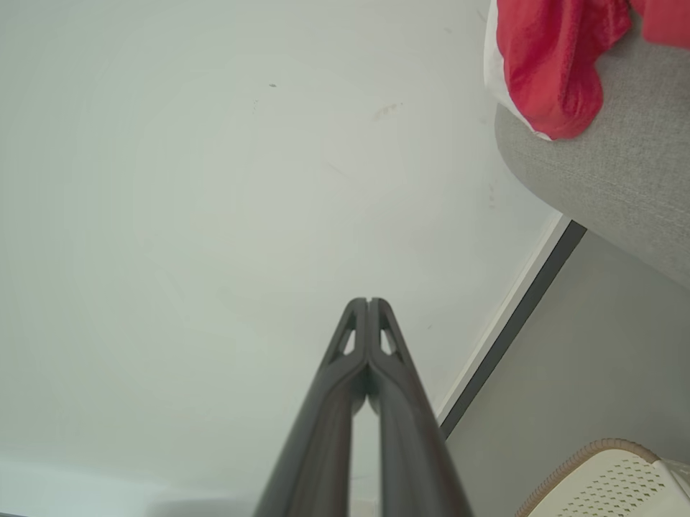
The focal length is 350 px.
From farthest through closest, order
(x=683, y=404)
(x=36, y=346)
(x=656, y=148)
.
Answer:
(x=36, y=346), (x=683, y=404), (x=656, y=148)

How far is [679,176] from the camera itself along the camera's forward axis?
170 millimetres

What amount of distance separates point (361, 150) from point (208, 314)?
402 millimetres

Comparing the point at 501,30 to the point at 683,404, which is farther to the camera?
the point at 683,404

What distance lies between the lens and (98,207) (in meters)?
0.582

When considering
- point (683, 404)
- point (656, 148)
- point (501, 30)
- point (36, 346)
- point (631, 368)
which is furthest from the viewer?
point (36, 346)

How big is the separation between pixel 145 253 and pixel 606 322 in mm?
802

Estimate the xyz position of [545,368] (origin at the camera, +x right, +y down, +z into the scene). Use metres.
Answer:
(0.423, 0.232, 0.700)

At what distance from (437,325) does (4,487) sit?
3.360 ft

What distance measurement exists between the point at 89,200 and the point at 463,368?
74.6cm

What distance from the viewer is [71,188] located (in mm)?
568

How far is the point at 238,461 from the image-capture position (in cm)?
81.0

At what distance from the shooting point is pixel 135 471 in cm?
80.5

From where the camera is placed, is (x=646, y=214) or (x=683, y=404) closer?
(x=646, y=214)

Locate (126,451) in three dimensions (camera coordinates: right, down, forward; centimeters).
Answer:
(-48.9, 43.1, 78.1)

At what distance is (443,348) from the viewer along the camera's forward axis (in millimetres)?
715

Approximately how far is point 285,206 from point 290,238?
0.183 feet

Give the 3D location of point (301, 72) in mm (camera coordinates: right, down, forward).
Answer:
(-62, -264, 526)

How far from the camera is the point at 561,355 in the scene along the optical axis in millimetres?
667

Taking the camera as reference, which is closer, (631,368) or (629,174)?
(629,174)

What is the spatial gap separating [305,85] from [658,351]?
64.9 cm

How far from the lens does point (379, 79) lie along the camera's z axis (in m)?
0.532

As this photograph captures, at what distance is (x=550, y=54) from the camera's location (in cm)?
22.6
